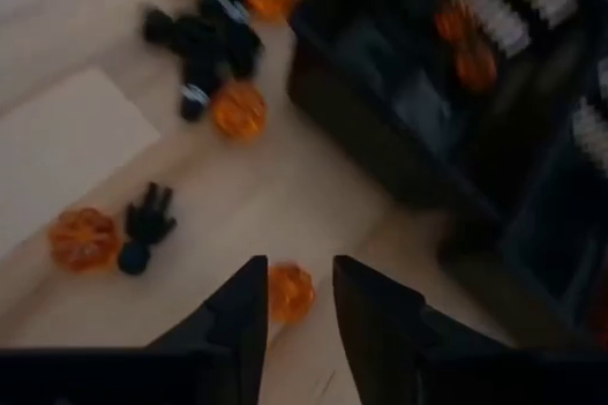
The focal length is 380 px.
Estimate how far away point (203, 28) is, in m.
0.167
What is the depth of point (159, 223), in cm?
14.4
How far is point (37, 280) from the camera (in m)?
0.134
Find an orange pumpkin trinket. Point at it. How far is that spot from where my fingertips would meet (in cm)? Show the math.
Where the fingertips would meet: at (308, 276), depth ≈ 11.0 cm
Orange pumpkin trinket: at (82, 232), depth ≈ 13.4 cm
Forward = object depth - fingertip depth = 13.4 - 11.0 = 2.4 cm
Right of the fingertips ≈ -7.9 cm
Down from the fingertips ≈ -1.1 cm
Straight-line distance = sqrt(forward^2 + right^2 + down^2) = sqrt(2.4^2 + (-7.9)^2 + (-1.1)^2) = 8.3 cm
